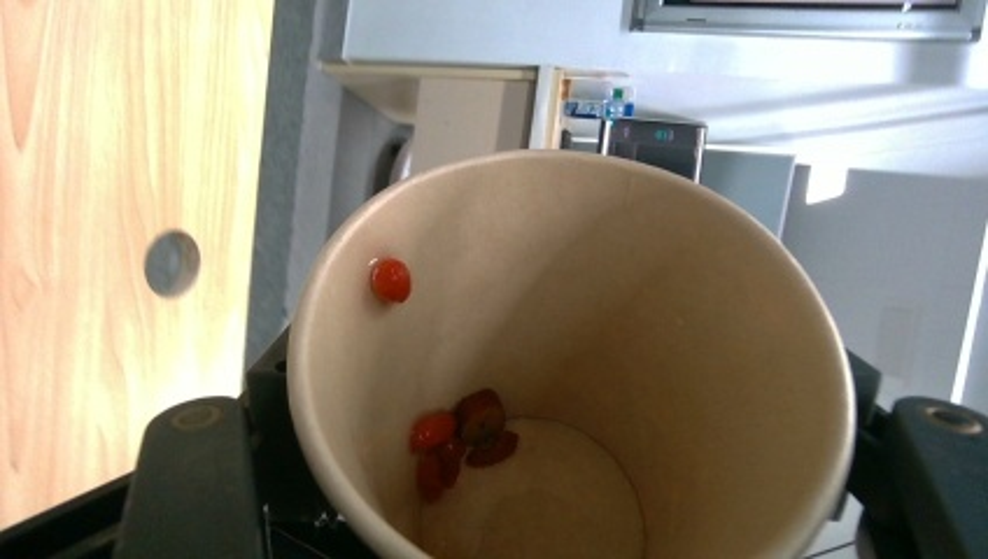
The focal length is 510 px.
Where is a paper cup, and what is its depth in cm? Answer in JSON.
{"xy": [569, 359], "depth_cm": 13.7}
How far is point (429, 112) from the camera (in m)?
1.50
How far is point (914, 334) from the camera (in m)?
1.99
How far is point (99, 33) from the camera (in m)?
0.29
